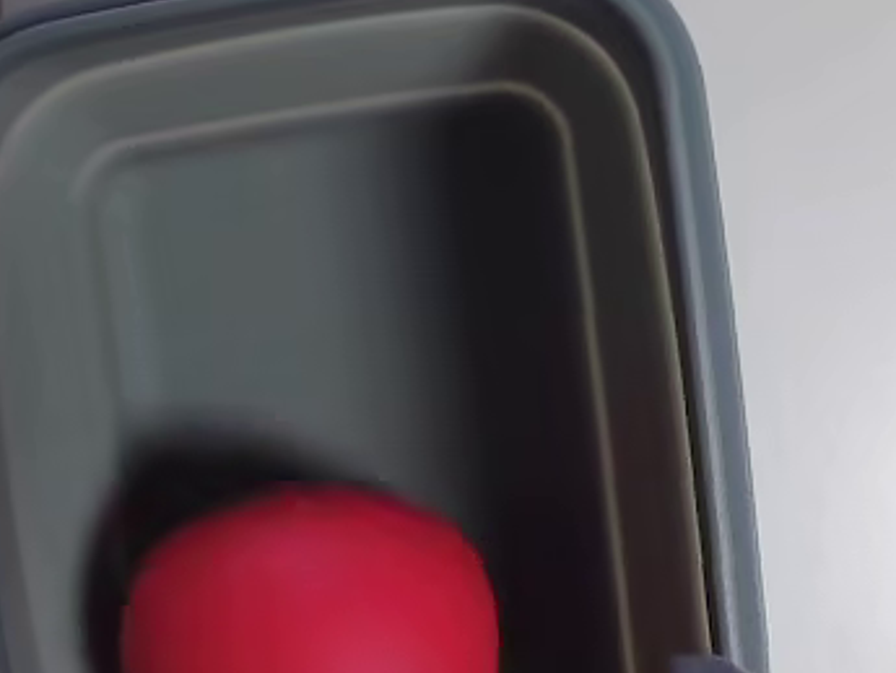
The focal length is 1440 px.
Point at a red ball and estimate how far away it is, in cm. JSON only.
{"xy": [310, 635], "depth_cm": 20.1}
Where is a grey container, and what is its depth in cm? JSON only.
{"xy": [362, 216], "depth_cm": 25.4}
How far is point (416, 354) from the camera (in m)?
0.255
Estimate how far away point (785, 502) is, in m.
0.269
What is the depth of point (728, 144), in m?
0.270
